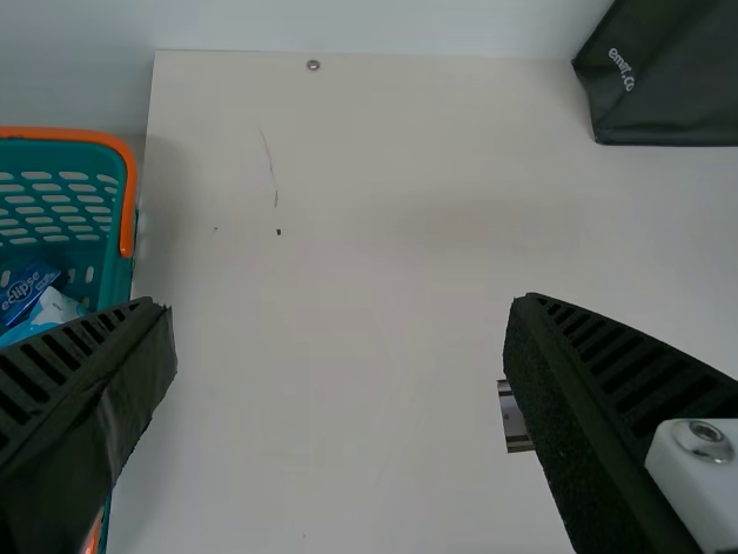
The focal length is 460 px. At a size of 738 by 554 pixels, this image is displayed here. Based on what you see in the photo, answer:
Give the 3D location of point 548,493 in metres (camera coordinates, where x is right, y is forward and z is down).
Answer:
(0.147, 0.376, 0.177)

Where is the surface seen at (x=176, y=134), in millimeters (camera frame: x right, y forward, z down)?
(-193, 456, -143)

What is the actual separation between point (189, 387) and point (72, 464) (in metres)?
0.32

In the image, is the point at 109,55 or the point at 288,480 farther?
the point at 109,55

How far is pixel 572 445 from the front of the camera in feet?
0.25

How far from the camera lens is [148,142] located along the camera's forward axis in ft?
1.48

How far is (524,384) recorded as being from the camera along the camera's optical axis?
10.0 cm

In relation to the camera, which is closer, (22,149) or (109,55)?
(22,149)

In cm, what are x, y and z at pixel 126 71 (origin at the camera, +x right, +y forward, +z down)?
(-27.3, 50.8, -23.2)

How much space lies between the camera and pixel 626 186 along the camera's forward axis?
0.49m

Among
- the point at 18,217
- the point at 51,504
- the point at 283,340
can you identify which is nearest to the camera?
the point at 51,504

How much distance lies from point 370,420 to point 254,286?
0.15 meters

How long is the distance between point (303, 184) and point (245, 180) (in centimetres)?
5.7

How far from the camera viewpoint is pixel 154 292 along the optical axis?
15.74 inches

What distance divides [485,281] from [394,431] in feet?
0.53

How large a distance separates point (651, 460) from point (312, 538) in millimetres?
341

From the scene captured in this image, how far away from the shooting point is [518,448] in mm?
386

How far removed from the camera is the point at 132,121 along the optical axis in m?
0.58

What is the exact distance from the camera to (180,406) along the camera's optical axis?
0.37 meters

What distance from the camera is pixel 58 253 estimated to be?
1.761 feet

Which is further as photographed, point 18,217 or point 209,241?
point 18,217

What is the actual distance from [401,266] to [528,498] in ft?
0.73

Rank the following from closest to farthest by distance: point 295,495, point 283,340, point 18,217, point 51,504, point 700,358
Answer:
point 51,504 → point 295,495 → point 283,340 → point 700,358 → point 18,217
